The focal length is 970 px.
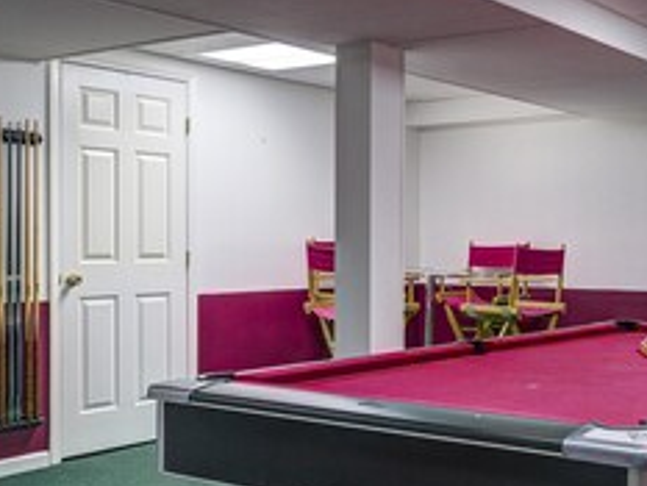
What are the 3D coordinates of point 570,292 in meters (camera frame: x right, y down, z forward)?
(1.80, 0.37, 6.85)

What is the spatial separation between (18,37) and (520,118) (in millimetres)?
3562

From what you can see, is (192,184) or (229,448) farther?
(192,184)

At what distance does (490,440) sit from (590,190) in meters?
5.11

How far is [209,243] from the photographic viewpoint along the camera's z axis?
6524mm

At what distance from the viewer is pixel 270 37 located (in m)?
4.57

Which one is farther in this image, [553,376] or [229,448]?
[553,376]

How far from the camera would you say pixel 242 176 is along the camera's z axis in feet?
22.0

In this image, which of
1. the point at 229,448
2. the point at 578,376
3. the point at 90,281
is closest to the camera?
the point at 229,448

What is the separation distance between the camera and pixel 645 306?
6399 mm

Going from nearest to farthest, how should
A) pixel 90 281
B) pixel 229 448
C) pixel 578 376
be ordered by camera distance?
1. pixel 229 448
2. pixel 578 376
3. pixel 90 281

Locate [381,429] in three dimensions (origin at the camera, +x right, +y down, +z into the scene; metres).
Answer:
(0.14, 0.43, 2.23)

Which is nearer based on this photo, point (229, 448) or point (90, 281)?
point (229, 448)

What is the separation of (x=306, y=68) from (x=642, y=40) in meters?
2.41

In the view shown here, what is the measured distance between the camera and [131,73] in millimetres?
6085

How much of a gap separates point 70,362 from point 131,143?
132 centimetres

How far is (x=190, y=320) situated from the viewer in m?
6.39

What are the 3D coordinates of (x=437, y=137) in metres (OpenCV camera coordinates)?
(0.94, -0.86, 7.85)

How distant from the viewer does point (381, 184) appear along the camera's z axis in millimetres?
4519

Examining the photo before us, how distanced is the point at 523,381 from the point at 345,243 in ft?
5.58

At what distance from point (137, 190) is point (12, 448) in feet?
5.22

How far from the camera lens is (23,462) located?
558cm

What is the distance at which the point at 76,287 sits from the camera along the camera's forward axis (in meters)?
5.83
